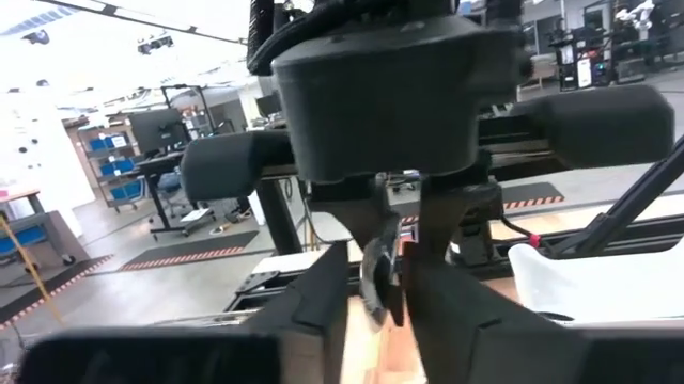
Operator: Say the depth of the spot at pixel [613, 242].
Robot: About 0.45 meters
Operator: Say the depth of the spot at pixel [218, 274].
Robot: About 2.94 meters
Operator: Give me the depth of the spot at pixel [546, 27].
Robot: About 4.82 meters
Operator: Does the spot at pixel [177, 27] lie farther from the camera than the spot at pixel [120, 204]?
Robot: No
Operator: The spot at pixel [328, 17] is how far from the camera?
Robot: About 0.12 meters
Operator: How far from the camera would you say the spot at pixel [341, 148] is?
Robot: About 0.09 meters
Operator: Roughly how far is the spot at pixel [613, 242] from the spot at pixel [328, 17] in the actual scene?
Robot: About 0.51 meters
